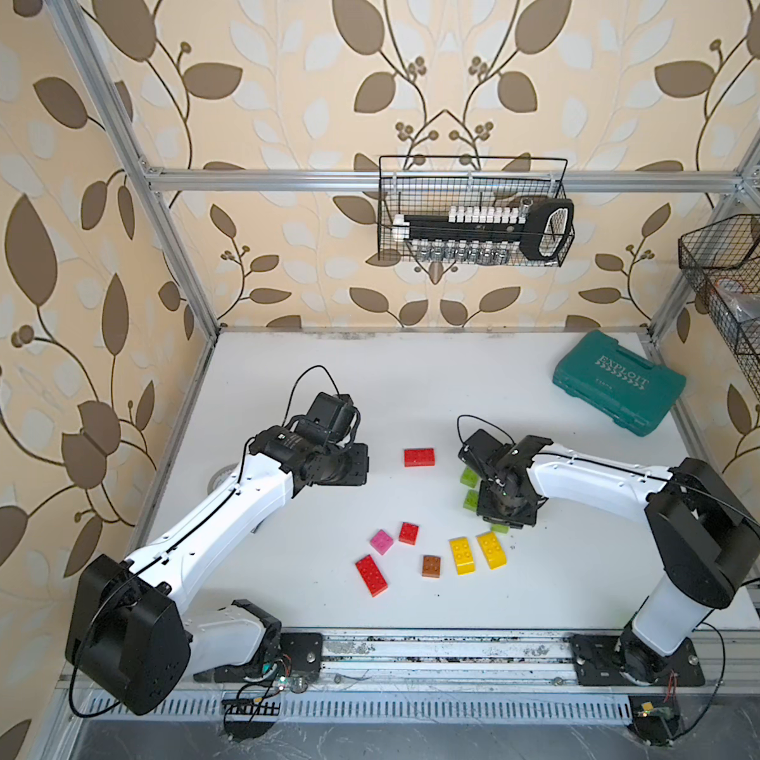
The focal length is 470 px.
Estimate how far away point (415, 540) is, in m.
0.875
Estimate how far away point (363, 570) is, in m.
0.830
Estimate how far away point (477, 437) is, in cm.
75.4
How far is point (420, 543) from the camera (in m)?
0.886
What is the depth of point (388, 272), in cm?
112.6
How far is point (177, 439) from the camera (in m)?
1.082
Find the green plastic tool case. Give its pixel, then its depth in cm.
(623, 386), 105.0 cm
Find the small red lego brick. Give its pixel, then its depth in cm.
(409, 533), 87.4 cm
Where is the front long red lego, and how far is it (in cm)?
(366, 567), 83.5 cm
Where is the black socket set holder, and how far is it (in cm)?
(539, 229), 85.1 cm
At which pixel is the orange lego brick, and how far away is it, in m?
(430, 565), 0.837 m
